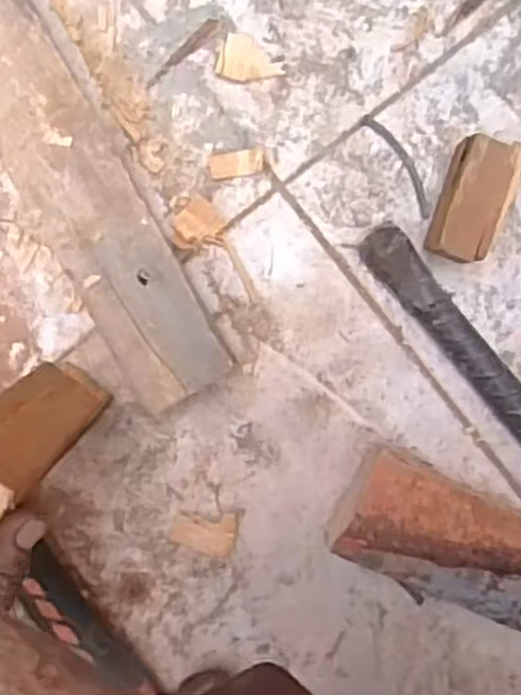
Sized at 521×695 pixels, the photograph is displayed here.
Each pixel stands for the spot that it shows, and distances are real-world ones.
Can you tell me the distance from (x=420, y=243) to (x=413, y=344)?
5.7cm

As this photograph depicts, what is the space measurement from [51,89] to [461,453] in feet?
0.969

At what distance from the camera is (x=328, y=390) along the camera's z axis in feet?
1.476

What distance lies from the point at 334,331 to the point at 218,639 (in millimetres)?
184

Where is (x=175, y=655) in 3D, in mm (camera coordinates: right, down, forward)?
(-47, 172, 454)

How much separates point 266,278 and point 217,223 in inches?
1.63

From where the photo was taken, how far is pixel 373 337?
448 mm

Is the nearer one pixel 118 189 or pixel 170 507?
pixel 118 189

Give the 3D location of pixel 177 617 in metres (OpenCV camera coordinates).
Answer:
(-0.046, 0.150, 0.455)

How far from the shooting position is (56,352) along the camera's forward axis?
1.484ft

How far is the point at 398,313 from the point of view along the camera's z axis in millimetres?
448

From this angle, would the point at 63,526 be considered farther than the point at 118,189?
Yes

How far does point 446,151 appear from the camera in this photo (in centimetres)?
44.2

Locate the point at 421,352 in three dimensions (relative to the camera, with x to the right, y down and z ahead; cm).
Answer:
(9.2, 0.2, 44.8)

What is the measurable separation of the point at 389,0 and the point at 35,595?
378 millimetres

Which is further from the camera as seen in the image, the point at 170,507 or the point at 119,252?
the point at 170,507

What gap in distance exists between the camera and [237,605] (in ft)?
1.485

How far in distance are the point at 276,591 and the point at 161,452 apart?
101 millimetres

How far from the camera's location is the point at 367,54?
1.453 ft

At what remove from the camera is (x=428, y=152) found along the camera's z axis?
17.47 inches

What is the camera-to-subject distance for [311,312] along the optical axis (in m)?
0.449
